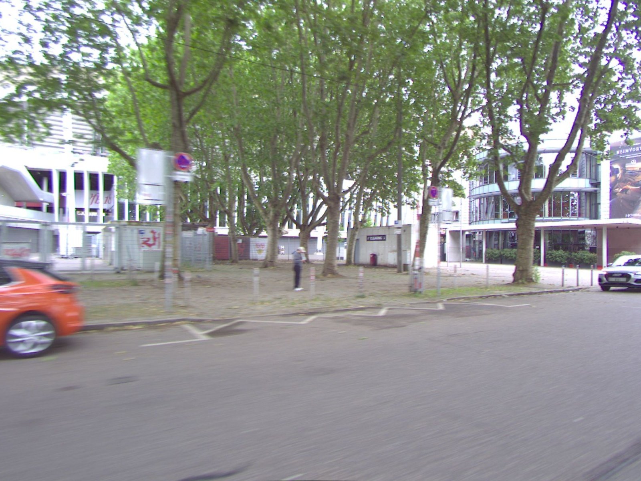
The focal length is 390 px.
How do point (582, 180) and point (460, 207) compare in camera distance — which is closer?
point (582, 180)

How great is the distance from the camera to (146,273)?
18.7m

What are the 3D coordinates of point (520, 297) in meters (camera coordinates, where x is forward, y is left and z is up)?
(13.05, -6.56, -1.80)

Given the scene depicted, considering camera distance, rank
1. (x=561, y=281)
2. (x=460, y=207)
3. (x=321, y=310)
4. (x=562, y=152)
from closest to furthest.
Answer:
(x=321, y=310)
(x=562, y=152)
(x=561, y=281)
(x=460, y=207)

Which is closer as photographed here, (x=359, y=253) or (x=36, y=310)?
(x=36, y=310)

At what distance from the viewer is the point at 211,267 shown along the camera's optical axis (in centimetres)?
2377

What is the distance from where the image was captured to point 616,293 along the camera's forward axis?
14.7 metres

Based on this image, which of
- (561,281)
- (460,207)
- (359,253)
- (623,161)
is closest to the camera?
(561,281)

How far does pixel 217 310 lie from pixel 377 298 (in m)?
5.20

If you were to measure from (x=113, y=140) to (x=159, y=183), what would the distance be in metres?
11.2

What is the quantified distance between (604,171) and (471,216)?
52.1ft

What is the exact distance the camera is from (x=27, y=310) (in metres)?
5.76

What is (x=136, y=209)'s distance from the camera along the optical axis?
62.0 metres

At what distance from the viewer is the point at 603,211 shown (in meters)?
46.2

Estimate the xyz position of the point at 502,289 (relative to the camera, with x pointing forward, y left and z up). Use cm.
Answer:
(1503, -686, -179)

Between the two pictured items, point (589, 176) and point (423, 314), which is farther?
point (589, 176)

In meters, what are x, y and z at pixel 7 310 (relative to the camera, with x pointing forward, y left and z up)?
(5.49, 4.42, -0.94)

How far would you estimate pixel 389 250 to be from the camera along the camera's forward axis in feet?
110

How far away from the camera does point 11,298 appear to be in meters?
5.57

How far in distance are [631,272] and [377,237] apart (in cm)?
2017

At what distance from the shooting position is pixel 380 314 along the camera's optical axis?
9.47 metres

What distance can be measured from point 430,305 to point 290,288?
17.5 feet

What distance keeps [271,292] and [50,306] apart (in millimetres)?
7974
